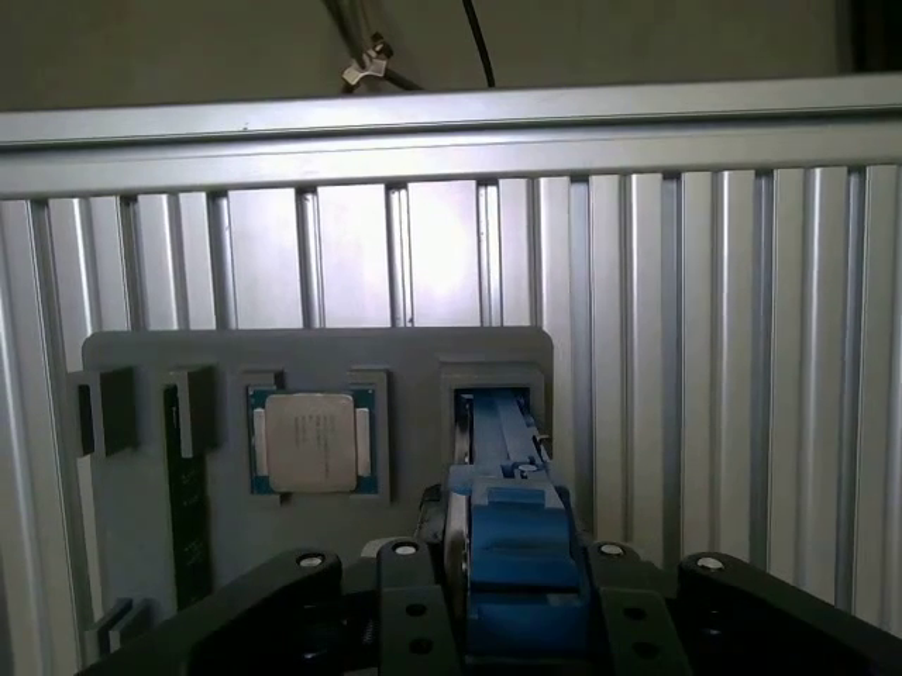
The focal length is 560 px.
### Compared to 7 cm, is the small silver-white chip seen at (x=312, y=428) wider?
No

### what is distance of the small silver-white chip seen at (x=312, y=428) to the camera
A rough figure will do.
~9 in

